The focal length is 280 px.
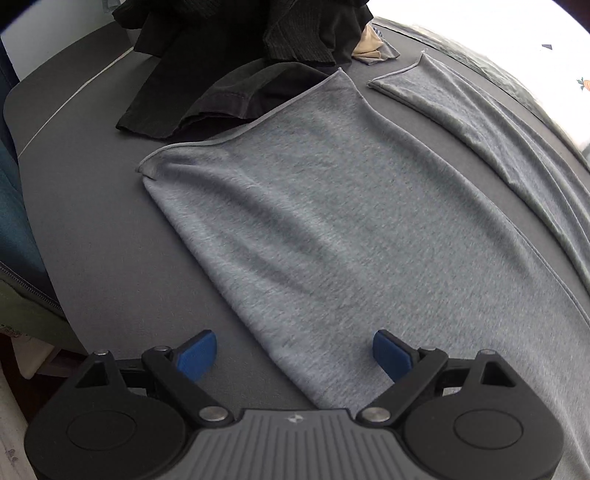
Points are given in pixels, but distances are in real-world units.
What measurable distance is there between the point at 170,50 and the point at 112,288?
272 millimetres

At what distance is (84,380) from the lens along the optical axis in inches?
2.72

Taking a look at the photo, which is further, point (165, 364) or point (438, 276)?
point (438, 276)

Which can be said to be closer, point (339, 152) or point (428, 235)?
point (428, 235)

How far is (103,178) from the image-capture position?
21.6 cm

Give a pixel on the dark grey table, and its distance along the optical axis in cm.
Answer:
(92, 222), 19.6 cm

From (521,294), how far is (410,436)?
0.220 metres

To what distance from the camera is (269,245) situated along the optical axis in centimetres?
18.9

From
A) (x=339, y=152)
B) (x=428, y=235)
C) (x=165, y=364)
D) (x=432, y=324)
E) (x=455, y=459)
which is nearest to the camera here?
(x=455, y=459)

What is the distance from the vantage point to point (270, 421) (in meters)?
0.058

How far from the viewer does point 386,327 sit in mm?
171

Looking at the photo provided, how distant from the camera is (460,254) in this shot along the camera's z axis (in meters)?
0.195

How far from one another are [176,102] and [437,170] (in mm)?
281

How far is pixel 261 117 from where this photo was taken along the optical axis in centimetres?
22.9

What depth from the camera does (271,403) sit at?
0.151m

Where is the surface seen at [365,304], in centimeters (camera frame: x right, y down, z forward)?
(4.7, 2.3, 17.7)

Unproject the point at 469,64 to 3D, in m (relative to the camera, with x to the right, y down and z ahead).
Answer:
(0.382, -0.443, 0.379)

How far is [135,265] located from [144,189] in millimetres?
74
